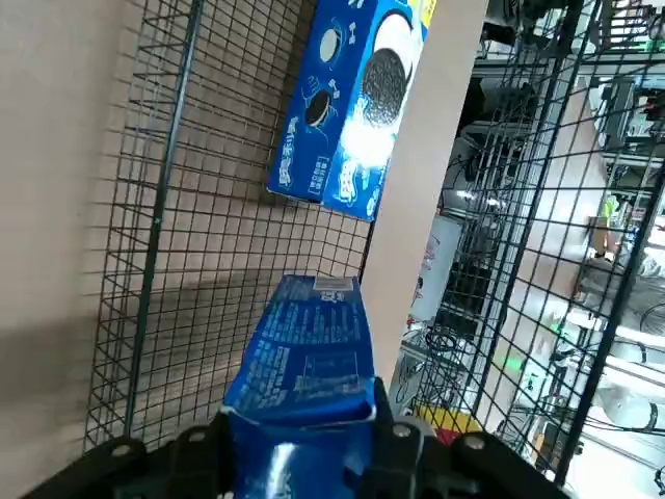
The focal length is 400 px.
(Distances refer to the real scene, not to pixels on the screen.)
Euclidean distance point [112, 350] to point [120, 77] ... 14.8 cm
point [112, 350] depth from viewpoint ... 23.0 cm
depth margin point [212, 315] over point [120, 77] ... 8.3 cm
